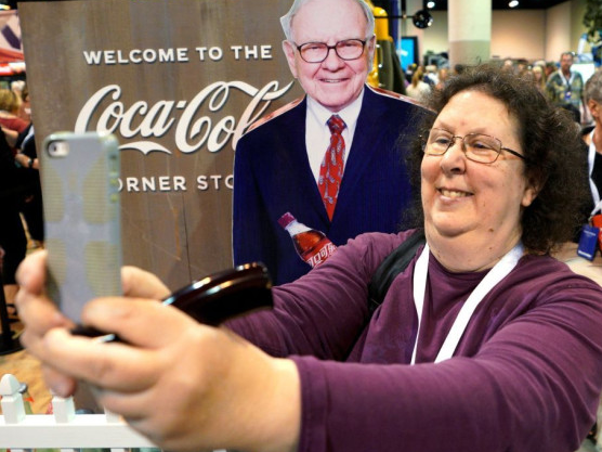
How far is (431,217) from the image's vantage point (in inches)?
46.2

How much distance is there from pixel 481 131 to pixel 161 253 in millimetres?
1517

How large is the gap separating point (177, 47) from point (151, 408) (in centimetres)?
189

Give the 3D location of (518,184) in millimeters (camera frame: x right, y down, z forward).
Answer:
(415, -79, 1174)

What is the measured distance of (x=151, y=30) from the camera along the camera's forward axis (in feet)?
7.19

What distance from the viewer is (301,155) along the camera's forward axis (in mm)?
2041

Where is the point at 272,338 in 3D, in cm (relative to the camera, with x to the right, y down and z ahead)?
(-5, 20, 109)

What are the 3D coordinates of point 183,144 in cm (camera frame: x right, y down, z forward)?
(-42, -29, 226)

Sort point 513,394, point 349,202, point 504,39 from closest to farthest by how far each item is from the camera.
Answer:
1. point 513,394
2. point 349,202
3. point 504,39

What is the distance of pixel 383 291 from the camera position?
48.5 inches

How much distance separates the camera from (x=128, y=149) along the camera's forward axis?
227 cm

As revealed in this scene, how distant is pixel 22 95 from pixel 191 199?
16.1ft

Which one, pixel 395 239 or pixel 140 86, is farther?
pixel 140 86

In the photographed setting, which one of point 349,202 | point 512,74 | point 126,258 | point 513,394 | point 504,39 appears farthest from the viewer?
point 504,39

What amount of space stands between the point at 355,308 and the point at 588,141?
2281 mm

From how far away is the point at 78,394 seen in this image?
2.41 m

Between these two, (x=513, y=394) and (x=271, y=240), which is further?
(x=271, y=240)

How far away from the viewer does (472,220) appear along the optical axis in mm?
1119

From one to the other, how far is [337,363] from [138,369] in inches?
8.2

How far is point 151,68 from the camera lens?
2.22 metres

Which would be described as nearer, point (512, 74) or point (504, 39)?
point (512, 74)

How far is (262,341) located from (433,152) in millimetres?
485

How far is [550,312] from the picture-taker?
2.78ft
